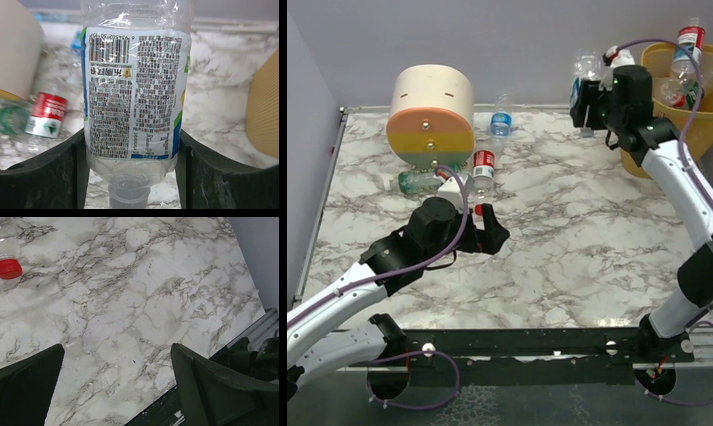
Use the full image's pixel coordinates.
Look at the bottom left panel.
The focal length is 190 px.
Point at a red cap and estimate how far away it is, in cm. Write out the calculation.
Position in the image: (9, 269)
Endpoints: (6, 258), (11, 279)
Apparent size = sqrt((11 - 6)^2 + (279 - 258)^2) = 22 px
Real size ≈ 2.8 cm
Depth = focal length * real size / apparent size = 190 * 2.8 / 22 = 24.2 cm
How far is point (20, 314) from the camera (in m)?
0.294
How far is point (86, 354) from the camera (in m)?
0.333
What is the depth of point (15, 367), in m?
0.093
